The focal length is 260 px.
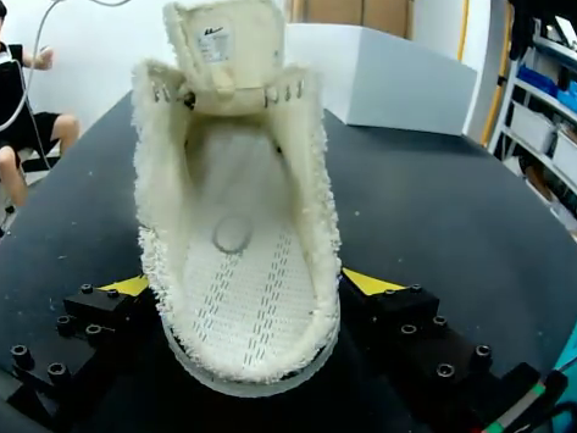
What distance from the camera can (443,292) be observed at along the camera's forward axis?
14.2 centimetres

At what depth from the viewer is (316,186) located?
0.101 metres

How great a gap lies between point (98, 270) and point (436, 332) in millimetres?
162

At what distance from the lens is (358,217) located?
0.627 feet

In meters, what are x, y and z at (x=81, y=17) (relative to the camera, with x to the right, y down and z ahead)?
(-1.157, -1.108, 0.762)

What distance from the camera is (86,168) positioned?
18.8cm

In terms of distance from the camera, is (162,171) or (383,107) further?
(383,107)

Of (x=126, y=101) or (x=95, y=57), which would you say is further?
(x=95, y=57)

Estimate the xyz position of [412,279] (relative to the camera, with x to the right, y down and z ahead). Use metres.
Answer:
(0.080, 0.042, 0.149)

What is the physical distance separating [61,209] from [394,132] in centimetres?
41.6

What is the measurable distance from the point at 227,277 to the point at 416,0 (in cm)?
184.5

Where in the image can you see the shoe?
[234, 199]

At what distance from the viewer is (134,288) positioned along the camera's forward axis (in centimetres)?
8.2

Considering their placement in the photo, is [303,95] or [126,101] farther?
[126,101]

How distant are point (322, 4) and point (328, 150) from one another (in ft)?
4.156

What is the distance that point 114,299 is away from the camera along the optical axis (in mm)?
69

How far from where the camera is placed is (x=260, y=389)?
0.225 feet

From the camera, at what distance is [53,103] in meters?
1.020
